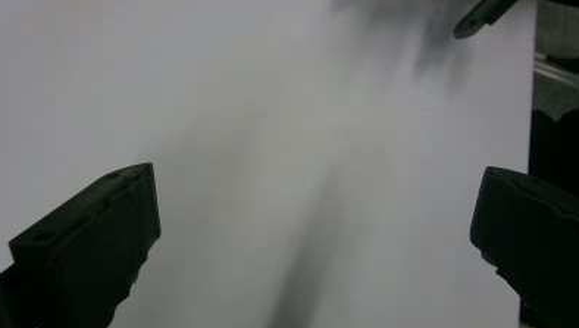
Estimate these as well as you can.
Measured in 3D, the distance from the spot at <190, 256> to the spot at <196, 180> is five centimetres.
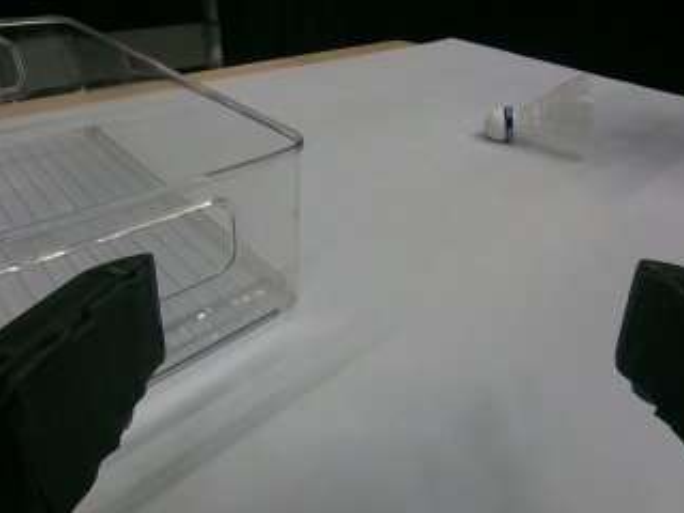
Measured in 3D, the distance from the spot at <614, 281> to the spot at <52, 30> is thirty-eight centimetres.
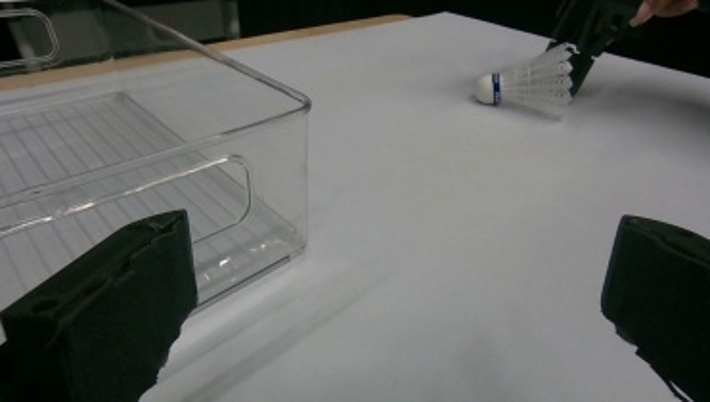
Measured in 3D, the distance from the spot at <110, 379> to the spot at <234, 228> is eleven centimetres.
